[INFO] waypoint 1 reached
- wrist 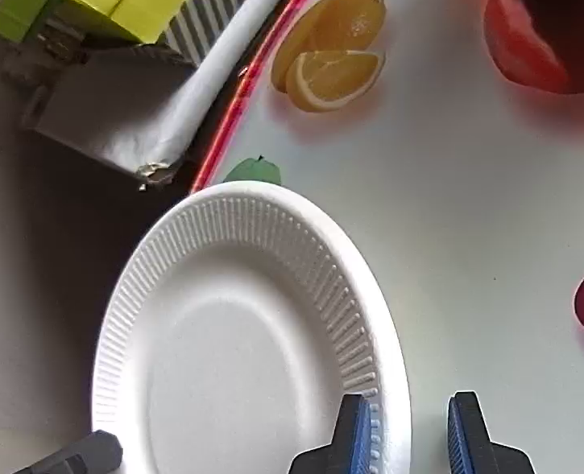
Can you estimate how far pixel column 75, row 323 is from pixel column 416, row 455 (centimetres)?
105.9
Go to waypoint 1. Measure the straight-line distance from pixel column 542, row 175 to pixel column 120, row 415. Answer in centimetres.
20.4
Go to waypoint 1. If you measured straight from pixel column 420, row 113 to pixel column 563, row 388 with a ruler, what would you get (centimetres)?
10.4
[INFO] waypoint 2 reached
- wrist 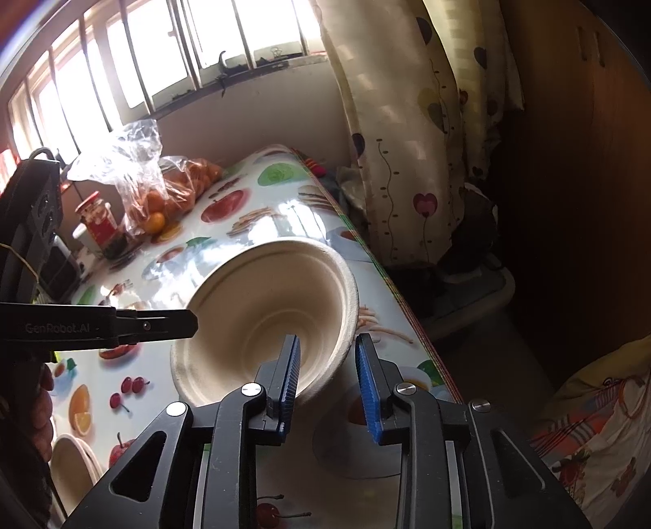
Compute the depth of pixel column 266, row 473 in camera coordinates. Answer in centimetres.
11.8
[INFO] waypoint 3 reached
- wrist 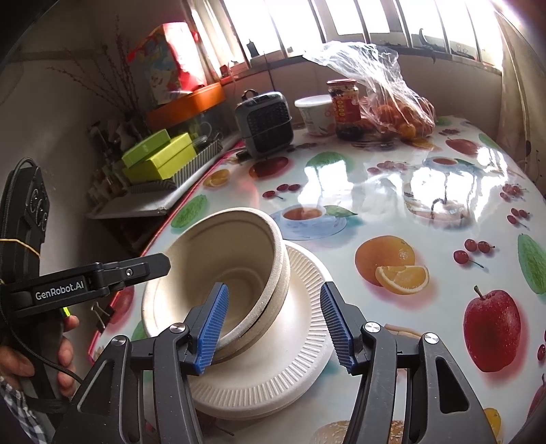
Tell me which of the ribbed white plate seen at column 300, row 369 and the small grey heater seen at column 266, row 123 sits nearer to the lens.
ribbed white plate
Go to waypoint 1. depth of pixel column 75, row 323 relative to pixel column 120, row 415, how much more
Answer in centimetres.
81.9
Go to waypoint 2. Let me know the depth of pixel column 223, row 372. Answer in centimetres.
15.2
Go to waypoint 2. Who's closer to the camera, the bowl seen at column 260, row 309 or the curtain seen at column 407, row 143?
bowl
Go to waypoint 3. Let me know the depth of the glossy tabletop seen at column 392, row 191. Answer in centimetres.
25.5
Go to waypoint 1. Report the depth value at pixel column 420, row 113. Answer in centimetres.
16.6
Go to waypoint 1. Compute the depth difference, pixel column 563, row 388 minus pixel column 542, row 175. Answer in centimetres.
-2.3
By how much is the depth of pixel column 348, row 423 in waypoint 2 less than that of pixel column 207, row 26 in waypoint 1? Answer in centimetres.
18.5
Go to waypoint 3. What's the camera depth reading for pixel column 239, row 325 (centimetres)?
10.0
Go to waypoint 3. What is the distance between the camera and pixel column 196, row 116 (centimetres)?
58.3
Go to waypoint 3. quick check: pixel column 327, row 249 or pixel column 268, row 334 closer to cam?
pixel column 268, row 334
